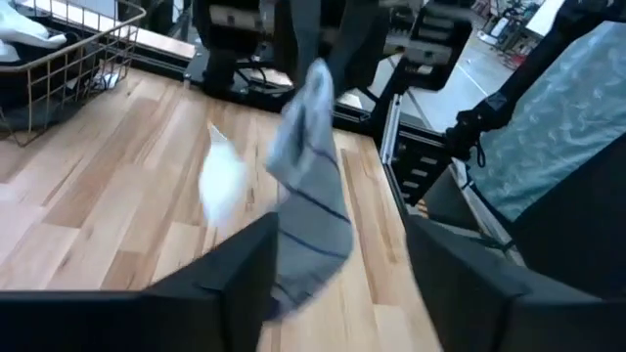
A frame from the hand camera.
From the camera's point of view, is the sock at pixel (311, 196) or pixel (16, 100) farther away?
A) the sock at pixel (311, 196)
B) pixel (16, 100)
B)

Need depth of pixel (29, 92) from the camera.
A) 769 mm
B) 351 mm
B)

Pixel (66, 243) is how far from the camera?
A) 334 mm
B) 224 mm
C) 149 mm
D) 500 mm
A)

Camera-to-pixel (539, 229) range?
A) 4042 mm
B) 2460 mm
B)

